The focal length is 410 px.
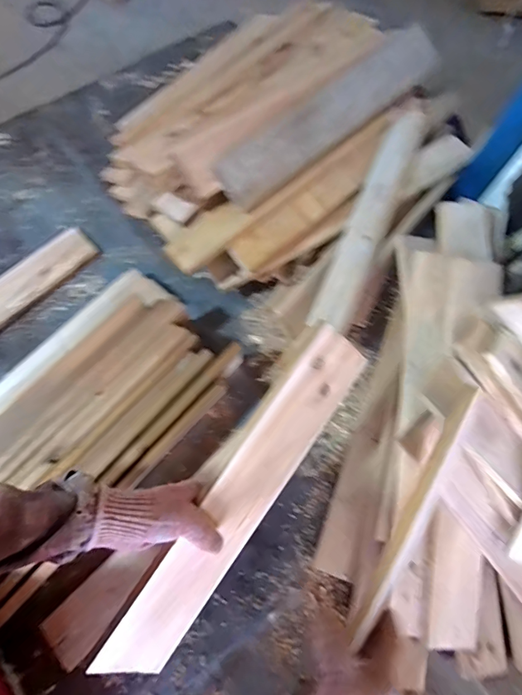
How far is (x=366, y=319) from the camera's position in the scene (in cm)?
70.8

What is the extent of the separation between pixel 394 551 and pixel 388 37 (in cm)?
75.3

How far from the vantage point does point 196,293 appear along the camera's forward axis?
2.354 ft

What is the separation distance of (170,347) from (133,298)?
0.116m

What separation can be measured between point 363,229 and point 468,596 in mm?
534

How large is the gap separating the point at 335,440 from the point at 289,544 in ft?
0.546

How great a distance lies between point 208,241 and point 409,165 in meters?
0.373

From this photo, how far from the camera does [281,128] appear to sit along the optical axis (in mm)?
624

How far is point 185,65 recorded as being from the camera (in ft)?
2.827

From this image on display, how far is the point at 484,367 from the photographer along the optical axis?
0.504 metres

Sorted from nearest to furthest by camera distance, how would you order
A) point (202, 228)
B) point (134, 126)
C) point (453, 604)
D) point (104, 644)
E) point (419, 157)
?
1. point (104, 644)
2. point (453, 604)
3. point (202, 228)
4. point (419, 157)
5. point (134, 126)

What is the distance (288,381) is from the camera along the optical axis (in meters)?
0.441

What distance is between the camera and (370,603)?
39.3 centimetres

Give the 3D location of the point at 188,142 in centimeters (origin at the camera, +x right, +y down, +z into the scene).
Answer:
(-10.6, -29.9, 59.8)

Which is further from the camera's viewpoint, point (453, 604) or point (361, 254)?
point (361, 254)

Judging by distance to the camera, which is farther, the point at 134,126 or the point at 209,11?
the point at 209,11

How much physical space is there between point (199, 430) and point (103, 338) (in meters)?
0.202

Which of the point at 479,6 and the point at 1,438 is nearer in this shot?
the point at 1,438

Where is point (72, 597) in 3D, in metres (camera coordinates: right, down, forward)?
(-0.251, 0.334, 0.548)

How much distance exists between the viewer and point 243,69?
2.476 feet

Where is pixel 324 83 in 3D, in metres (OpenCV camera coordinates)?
(0.100, -0.417, 0.650)

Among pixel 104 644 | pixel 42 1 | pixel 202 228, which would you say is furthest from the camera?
pixel 42 1

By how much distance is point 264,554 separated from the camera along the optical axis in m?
0.589
